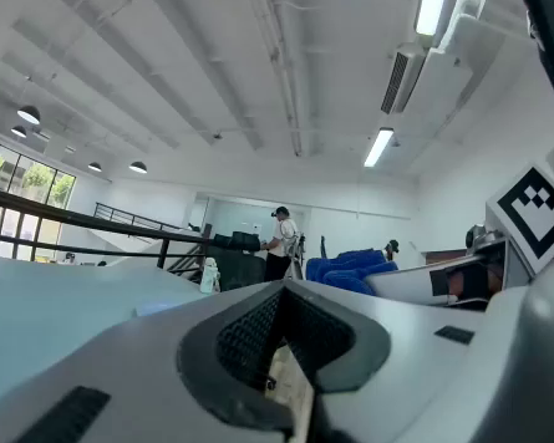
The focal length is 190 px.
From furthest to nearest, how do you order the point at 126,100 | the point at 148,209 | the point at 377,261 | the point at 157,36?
the point at 148,209 → the point at 126,100 → the point at 157,36 → the point at 377,261

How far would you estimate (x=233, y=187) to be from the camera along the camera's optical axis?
199.05 inches

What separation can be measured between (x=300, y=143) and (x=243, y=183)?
190.5 centimetres

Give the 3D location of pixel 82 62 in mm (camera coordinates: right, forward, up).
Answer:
(-3860, 1582, 3146)

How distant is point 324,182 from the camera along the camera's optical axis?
4.620 m

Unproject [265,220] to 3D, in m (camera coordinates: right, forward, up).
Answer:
(-0.321, 5.477, 0.014)

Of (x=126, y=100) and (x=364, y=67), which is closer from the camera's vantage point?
(x=364, y=67)

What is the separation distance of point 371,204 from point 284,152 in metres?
2.614

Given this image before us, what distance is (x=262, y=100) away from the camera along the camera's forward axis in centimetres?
316.5

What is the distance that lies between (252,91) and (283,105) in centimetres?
71.8

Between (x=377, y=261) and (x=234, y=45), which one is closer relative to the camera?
(x=377, y=261)

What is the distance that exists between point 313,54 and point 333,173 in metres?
2.986

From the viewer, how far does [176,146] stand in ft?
16.795

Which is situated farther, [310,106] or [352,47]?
[310,106]

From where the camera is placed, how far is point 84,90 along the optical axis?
216.7 cm

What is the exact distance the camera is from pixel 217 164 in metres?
5.262

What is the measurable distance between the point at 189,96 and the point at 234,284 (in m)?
3.934

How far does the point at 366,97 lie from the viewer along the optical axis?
261.5 centimetres

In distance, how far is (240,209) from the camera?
569.9cm

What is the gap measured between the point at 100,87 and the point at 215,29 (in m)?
3.296

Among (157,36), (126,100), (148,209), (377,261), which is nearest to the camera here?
(377,261)

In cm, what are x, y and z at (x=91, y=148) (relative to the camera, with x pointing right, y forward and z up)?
(-650.2, 420.8, 236.3)

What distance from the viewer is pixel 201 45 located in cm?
185.6
